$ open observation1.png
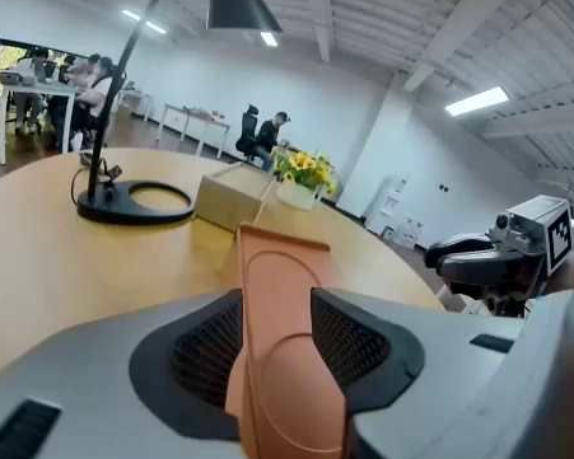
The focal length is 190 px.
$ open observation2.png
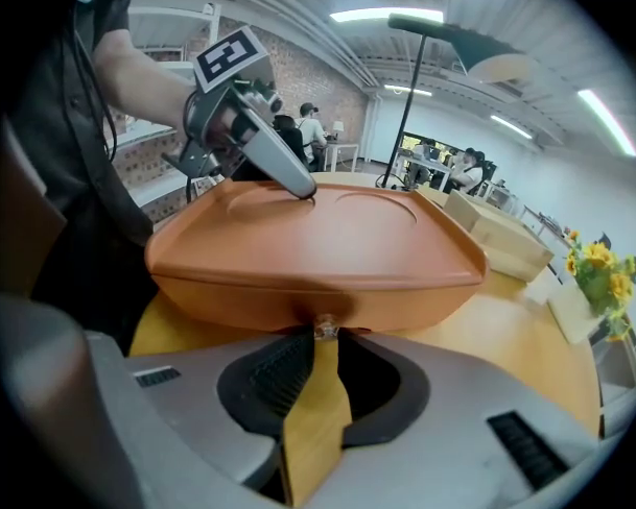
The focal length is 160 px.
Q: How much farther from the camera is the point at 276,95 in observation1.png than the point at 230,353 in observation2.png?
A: 3.35 m
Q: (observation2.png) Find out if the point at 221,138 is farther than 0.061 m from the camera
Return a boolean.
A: true
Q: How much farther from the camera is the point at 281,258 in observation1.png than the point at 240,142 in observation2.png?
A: 0.09 m
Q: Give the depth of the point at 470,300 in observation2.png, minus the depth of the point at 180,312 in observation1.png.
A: 0.08 m
